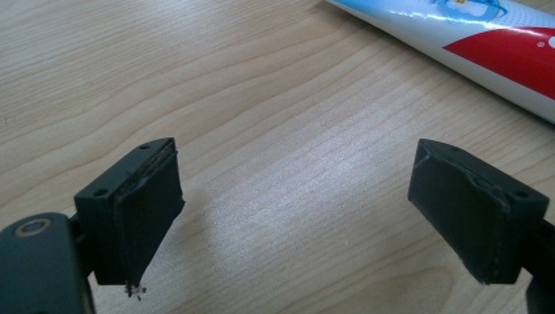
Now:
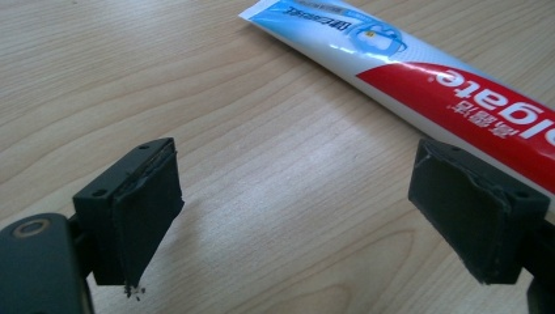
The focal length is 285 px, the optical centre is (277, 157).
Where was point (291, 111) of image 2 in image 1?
[370, 89]
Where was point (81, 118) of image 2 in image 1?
[164, 98]
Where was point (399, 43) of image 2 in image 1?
[498, 8]
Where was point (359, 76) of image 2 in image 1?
[447, 48]
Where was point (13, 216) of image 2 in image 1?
hidden
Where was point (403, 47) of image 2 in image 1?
[503, 12]
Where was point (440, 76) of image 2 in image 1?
[552, 39]
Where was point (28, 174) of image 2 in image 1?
[121, 150]
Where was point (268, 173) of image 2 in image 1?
[351, 151]
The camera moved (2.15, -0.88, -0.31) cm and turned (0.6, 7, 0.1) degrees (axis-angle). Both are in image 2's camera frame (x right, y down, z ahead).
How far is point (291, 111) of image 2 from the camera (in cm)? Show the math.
In image 1: (370, 89)
Lens distortion: small
With the camera's turn undone = (370, 89) rotated by (-0.6, -7, -0.1) degrees = (332, 94)
Shift in x = 332 − 291 = 41 px
Pixels from centre = 332 − 277 = 55 px
Depth = (focal length × move right − pixels from centre × move ahead) ÷ shift = (285 × 2.15 − 55 × (-0.31)) ÷ 41 = (612.75 − (-17.05)) ÷ 41 = 629.8 ÷ 41 = 15.4 cm
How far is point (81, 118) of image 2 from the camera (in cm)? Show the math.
In image 1: (164, 98)
Lens distortion: small
With the camera's turn undone = (164, 98) rotated by (-0.6, -7, -0.1) degrees = (122, 98)
Shift in x = 122 − 81 = 41 px
Pixels from centre = 122 − 277 = -155 px
Depth = (focal length × move right − pixels from centre × move ahead) ÷ shift = (285 × 2.15 − (-155) × (-0.31)) ÷ 41 = (612.75 − 48.05) ÷ 41 = 564.7 ÷ 41 = 13.8 cm
